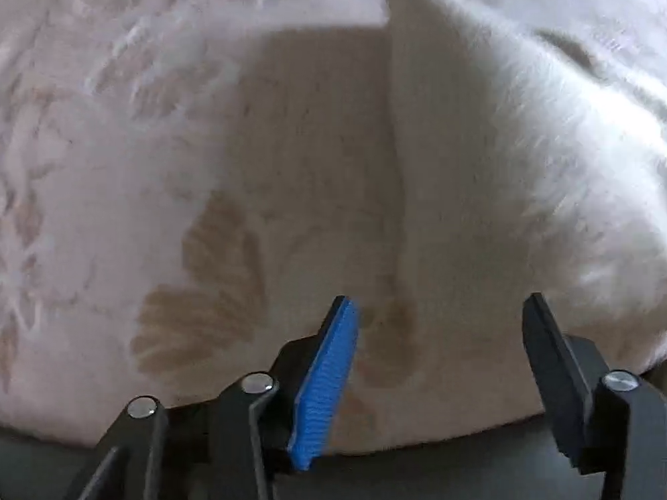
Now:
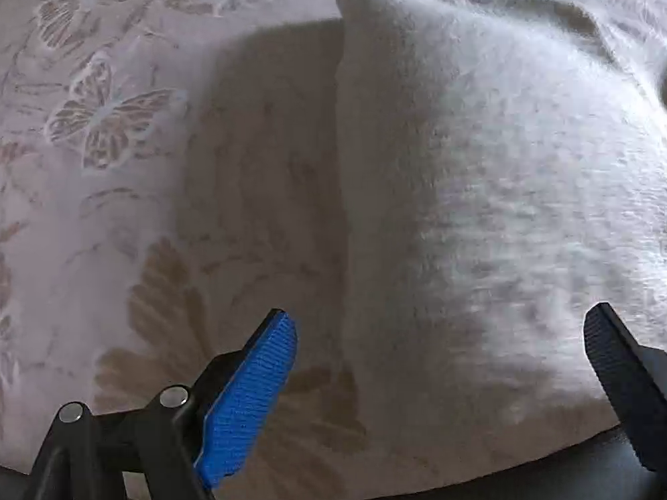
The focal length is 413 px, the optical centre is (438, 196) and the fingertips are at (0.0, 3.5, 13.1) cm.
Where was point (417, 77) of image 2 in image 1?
[470, 76]
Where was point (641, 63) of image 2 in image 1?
[630, 91]
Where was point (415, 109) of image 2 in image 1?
[475, 99]
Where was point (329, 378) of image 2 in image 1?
[375, 317]
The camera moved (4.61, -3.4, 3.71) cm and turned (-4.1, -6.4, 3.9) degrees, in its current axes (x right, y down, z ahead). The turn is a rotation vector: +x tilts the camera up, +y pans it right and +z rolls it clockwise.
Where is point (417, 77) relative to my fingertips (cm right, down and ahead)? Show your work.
In image 1: (470, 76)
Lens distortion: small
Corrected for the turn = (470, 76) rotated by (4.1, 6.4, -3.9) degrees = (509, 38)
Parallax in x = 509 - 417 = 92 px
Pixels from centre = 509 - 438 = 71 px
Depth = (focal length × move right - pixels from centre × move ahead) / parallax = (413 × 4.61 - 71 × 3.71) / 92 = (1903.93 - 263.41) / 92 = 1640.52 / 92 = 17.8 cm
Right of the camera ≈ -0.9 cm
Down from the camera ≈ -5.3 cm
Offset = (right, down, depth) - fingertips = (-0.9, -5.3, 17.8) - (0.0, 3.5, 13.1) = (-0.9, -8.8, 4.7) cm
Between the fingers? no
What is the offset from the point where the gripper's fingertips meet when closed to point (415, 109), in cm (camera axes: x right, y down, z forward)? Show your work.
In image 1: (475, 99)
Lens distortion: small
Corrected for the turn = (475, 99) rotated by (4.1, 6.4, -3.9) degrees = (515, 61)
Parallax in x = 515 - 415 = 100 px
Pixels from centre = 515 - 438 = 77 px
Depth = (focal length × move right - pixels from centre × move ahead) / parallax = (413 × 4.61 - 77 × 3.71) / 100 = (1903.93 - 285.67) / 100 = 1618.26 / 100 = 16.2 cm
Right of the camera = (x - centre x) × depth / focal length = (415 - 438) × 16.2 / 413 = -0.9 cm
Down from the camera = (y - centre y) × depth / focal length = (109 - 196) × 16.2 / 413 = -3.4 cm
Offset = (right, down, depth) - fingertips = (-0.9, -3.4, 16.2) - (0.0, 3.5, 13.1) = (-0.9, -6.9, 3.1) cm
Between the fingers? no
